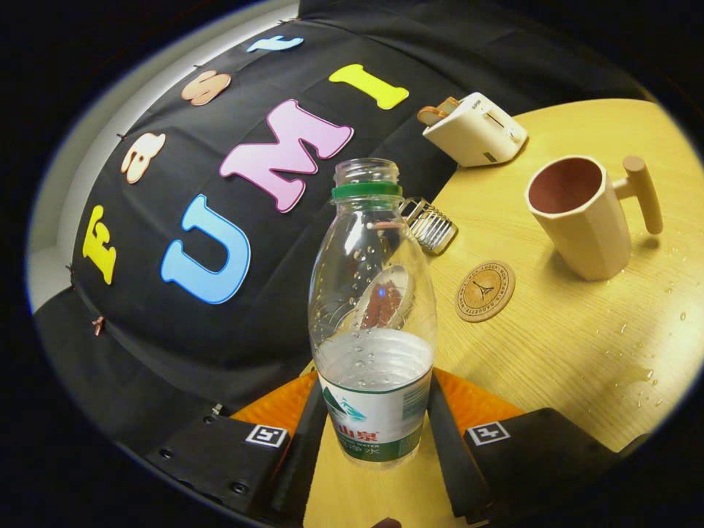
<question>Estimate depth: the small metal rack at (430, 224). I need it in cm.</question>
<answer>42.9 centimeters</answer>
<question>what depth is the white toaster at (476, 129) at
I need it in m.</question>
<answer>0.342 meters</answer>
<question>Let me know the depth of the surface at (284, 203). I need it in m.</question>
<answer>0.652 meters</answer>
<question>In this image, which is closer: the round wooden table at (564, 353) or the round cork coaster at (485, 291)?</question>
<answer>the round wooden table</answer>
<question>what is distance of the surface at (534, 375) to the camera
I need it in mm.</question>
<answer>156 millimeters</answer>
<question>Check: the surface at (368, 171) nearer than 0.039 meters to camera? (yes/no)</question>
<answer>no</answer>
